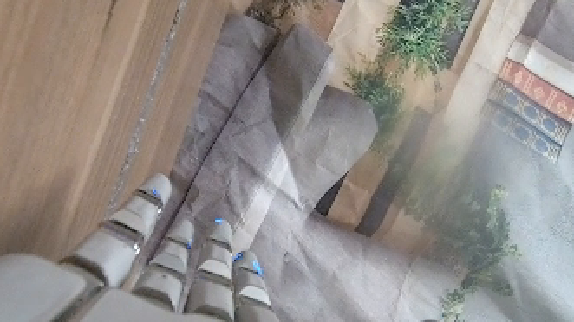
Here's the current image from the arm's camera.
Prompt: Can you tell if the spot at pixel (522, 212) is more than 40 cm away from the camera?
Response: Yes

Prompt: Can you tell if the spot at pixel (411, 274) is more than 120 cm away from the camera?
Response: No

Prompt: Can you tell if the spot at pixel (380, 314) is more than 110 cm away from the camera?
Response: No

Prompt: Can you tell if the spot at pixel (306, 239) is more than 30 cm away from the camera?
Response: Yes

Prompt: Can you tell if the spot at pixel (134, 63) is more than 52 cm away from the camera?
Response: No

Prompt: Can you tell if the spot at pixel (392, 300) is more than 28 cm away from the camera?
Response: Yes

